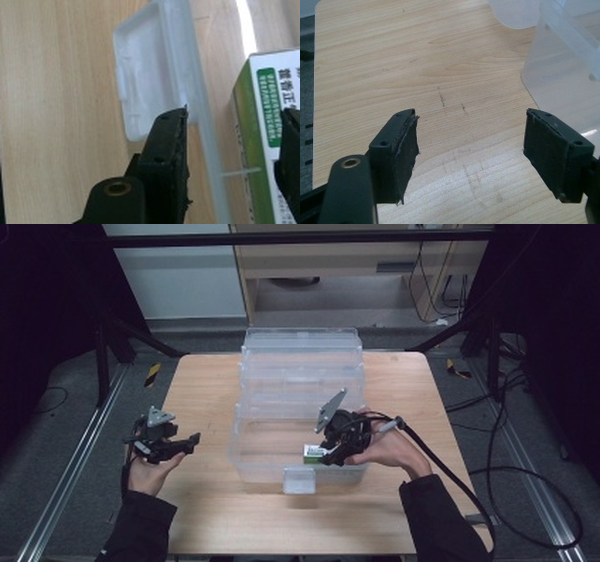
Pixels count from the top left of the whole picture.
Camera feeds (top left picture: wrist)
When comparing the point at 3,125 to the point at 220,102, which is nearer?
the point at 220,102

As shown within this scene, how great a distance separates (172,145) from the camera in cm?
8.0

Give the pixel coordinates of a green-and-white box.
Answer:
(265,131)

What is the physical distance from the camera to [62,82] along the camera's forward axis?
0.259 metres

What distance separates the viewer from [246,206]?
21.8 centimetres

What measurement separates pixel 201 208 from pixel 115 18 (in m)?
0.157

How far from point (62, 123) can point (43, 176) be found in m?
0.039

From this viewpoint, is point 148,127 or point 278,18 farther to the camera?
point 278,18

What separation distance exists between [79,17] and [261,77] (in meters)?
0.172

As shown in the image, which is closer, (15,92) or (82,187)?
(82,187)

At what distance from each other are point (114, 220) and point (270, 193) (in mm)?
93

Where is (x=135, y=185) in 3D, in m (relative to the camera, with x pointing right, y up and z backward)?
(-0.003, -0.015, -0.070)

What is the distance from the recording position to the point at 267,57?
0.468 ft

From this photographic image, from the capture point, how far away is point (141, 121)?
18.2 centimetres

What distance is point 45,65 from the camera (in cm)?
26.3

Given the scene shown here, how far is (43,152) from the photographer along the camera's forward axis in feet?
0.822

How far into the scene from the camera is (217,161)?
0.230m

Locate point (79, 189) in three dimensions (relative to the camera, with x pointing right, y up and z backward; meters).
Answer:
(-0.048, -0.055, -0.241)
